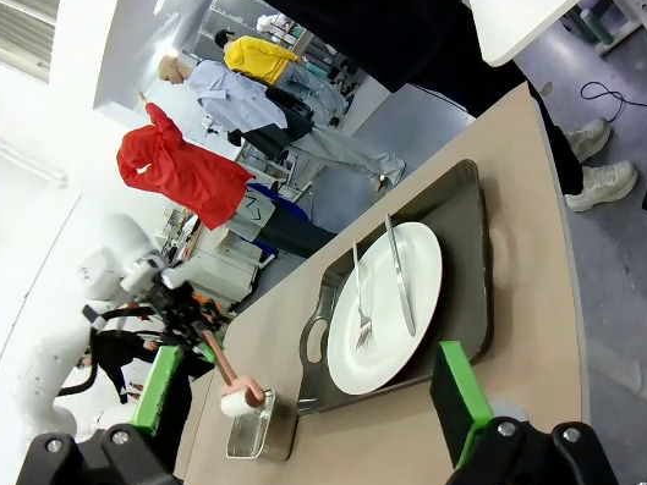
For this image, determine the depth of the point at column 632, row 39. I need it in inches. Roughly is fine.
~54 in.
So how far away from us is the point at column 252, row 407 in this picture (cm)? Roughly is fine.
~73 cm.
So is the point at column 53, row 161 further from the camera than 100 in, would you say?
Yep.
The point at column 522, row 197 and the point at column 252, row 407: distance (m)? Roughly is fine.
~0.55 m.
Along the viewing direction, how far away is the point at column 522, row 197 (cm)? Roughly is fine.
~48 cm.
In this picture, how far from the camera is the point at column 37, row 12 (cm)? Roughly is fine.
~344 cm.
